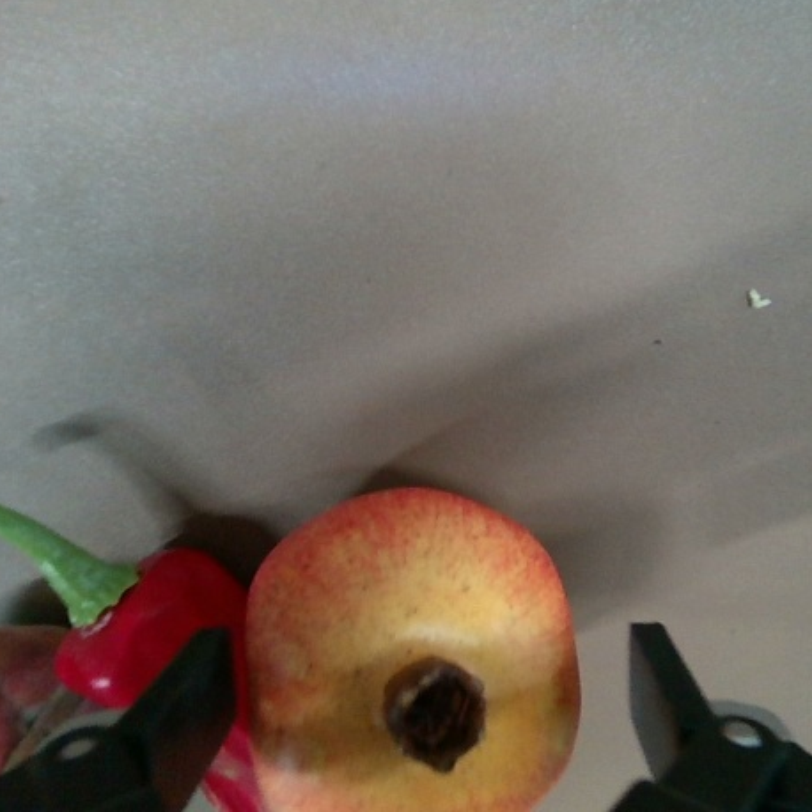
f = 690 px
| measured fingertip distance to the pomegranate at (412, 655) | 1.8 in. |
